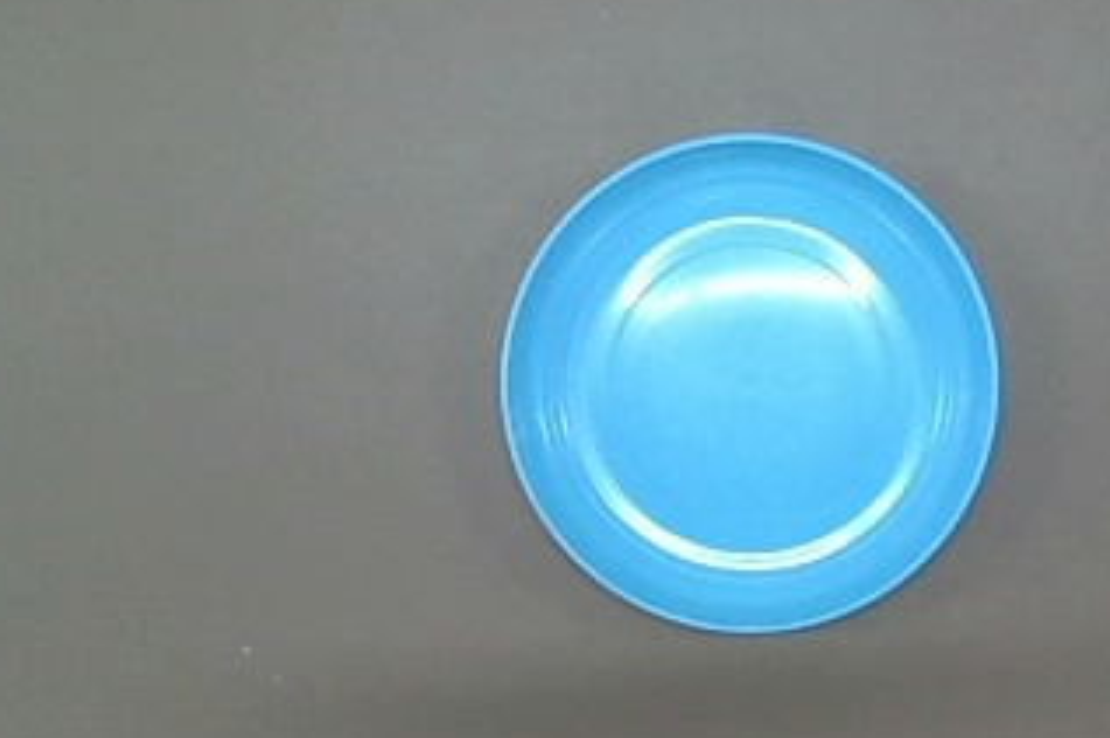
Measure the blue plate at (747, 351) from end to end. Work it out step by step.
Actual size ≈ 19.8 cm
Endpoints: (749, 134), (749, 631)
Apparent size = 631 - 134 = 497 px
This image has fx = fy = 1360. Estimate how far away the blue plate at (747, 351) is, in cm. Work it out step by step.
Distance from the camera = focal length × actual size / apparent size = 1360 × 19.8 / 497 = 54.2 cm
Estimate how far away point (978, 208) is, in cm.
55.7
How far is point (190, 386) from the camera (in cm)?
56.2
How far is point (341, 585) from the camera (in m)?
0.571
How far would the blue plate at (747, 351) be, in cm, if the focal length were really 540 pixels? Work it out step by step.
Distance from the camera = focal length × actual size / apparent size = 540 × 19.8 / 497 = 21.5 cm
